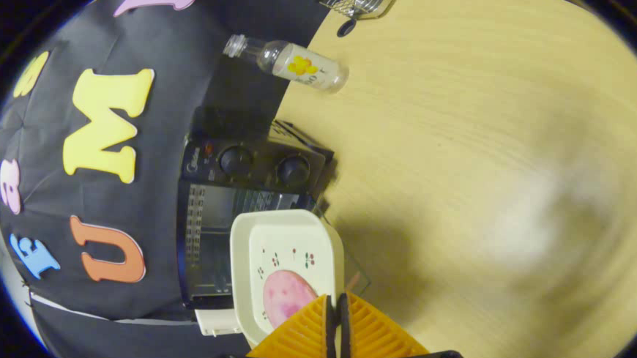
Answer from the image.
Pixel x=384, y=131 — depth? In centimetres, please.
Around 26.9 cm.
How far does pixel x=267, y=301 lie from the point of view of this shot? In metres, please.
It's about 0.188 m away.
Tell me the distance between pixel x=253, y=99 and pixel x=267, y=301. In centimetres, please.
Straight line: 60.4 cm.
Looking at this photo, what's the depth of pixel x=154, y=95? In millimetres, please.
About 493 mm from the camera.
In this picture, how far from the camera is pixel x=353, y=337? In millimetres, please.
About 82 mm from the camera.
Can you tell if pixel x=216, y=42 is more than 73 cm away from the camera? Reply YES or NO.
NO
